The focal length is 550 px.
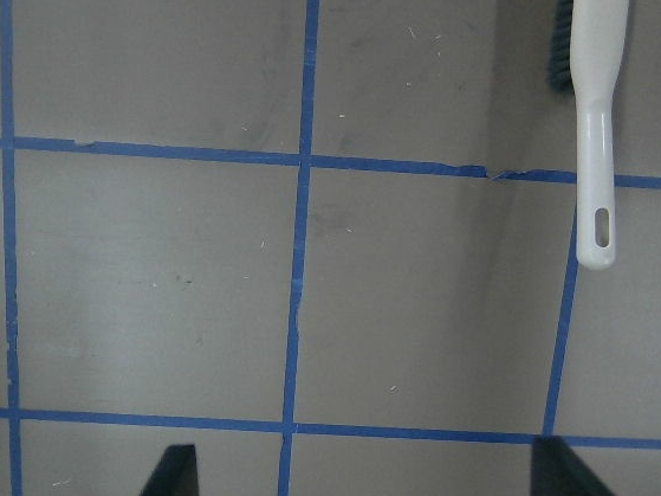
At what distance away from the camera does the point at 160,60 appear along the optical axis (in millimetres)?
439

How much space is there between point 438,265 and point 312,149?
0.146 meters

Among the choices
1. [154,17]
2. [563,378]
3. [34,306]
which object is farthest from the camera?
[563,378]

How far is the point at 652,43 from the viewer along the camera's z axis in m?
0.451

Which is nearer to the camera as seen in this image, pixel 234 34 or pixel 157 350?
pixel 234 34

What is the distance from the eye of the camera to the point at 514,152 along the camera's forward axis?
1.516 feet

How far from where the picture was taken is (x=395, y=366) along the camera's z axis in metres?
0.489

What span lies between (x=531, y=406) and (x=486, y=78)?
0.955 ft

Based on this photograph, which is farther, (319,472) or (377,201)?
(319,472)

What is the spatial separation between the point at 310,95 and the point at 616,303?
321 millimetres

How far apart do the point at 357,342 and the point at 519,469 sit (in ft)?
0.644

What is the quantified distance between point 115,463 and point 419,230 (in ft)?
1.133

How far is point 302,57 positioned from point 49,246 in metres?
0.264

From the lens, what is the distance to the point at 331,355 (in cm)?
48.5

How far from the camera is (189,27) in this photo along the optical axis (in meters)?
0.435

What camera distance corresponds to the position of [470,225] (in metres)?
0.471

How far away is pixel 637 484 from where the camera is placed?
0.518m

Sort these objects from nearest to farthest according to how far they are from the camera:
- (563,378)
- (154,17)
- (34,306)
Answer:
(154,17) < (34,306) < (563,378)

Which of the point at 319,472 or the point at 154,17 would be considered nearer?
the point at 154,17

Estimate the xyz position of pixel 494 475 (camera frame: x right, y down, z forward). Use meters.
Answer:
(0.153, 0.211, 0.510)

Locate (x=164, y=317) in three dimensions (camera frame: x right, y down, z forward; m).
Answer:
(-0.144, 0.061, 0.473)

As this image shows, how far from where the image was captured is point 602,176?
390mm

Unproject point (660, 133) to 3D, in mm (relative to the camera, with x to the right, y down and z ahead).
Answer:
(275, -96, 464)
